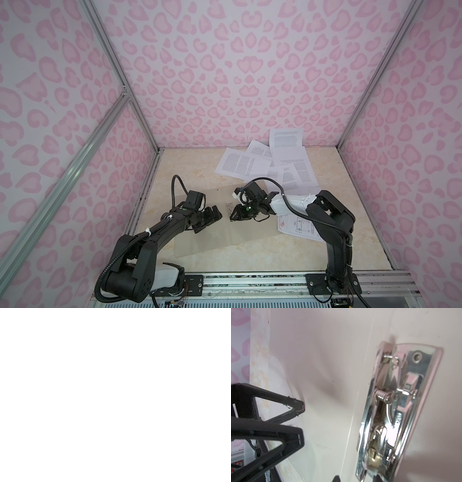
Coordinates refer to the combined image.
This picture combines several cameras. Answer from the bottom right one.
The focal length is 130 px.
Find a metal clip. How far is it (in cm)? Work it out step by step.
Location: (392, 404)
Edges: (365, 402), (417, 421)
Size in the image = √((417 - 365)² + (421 - 402)²) = 55 px
Real size ≈ 3.8 cm
Distance = focal length · real size / size in the image = 130 · 3.8 / 55 = 9.0 cm
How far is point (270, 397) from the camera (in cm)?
17.4
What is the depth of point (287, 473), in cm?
25.9
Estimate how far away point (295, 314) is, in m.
0.174
